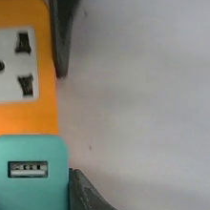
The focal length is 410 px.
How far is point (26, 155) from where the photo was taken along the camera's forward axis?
123 mm

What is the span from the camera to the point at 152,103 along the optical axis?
22.5 centimetres

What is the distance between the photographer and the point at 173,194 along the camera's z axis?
0.230 metres

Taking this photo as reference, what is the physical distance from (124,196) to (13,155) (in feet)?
0.382

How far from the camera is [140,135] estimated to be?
225 millimetres

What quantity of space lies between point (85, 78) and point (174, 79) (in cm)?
4.6

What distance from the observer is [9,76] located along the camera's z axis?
0.184 meters

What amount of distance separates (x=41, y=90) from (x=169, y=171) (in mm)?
87

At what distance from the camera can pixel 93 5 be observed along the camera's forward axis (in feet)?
0.712

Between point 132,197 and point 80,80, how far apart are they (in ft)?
0.227

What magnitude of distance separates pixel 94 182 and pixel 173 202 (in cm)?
4.4

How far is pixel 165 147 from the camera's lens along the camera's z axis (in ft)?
0.746

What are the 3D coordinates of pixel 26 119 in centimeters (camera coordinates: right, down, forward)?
(-3.6, 0.7, 18.7)

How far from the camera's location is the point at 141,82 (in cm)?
22.3

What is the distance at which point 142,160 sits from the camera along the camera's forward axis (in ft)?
0.744

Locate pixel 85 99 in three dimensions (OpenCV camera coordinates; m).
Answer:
(-0.011, -0.003, 0.220)

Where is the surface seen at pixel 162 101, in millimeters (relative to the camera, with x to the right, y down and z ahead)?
(29, -1, 225)

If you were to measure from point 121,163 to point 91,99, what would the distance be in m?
0.038
